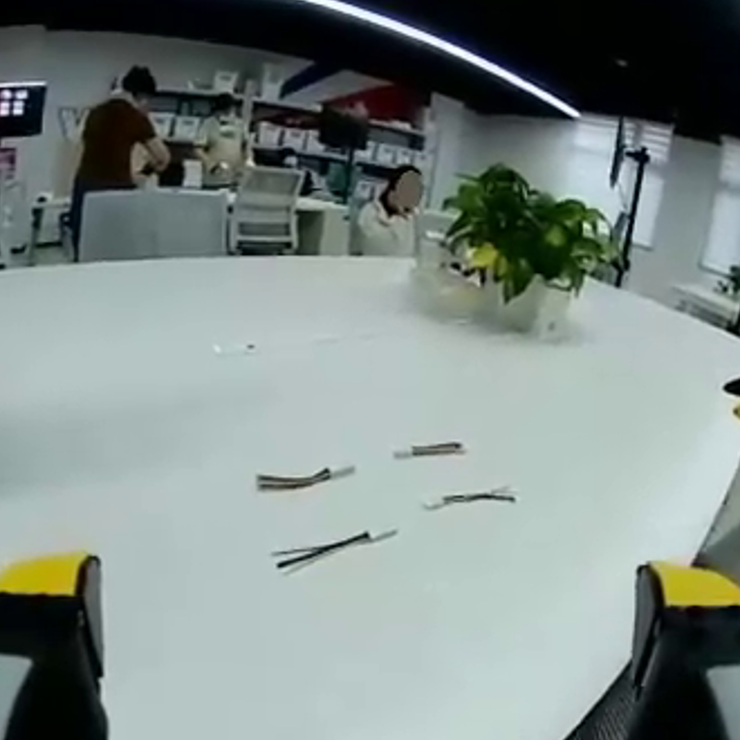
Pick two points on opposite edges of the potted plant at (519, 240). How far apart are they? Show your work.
Physical size ~ 32.1 cm
Endpoints: (458, 189), (577, 289)
Size in the image = sqrt((577 - 458)**2 + (289 - 189)**2) = 155 px
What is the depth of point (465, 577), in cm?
32.0
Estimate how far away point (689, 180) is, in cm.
469.1
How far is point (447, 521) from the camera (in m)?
0.38
